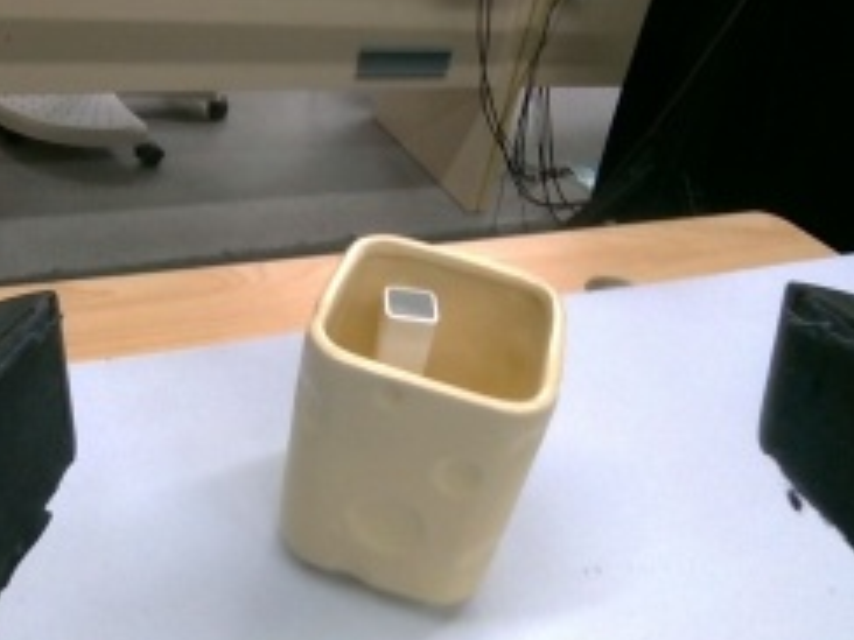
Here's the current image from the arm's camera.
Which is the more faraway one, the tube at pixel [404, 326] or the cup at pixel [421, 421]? The tube
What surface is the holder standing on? It is standing on a white sheet covering part of a wooden table.
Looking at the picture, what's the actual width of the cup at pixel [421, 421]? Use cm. 8 cm
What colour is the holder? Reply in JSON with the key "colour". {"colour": "pale yellow"}
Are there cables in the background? Yes, dark cables hang down in the background.
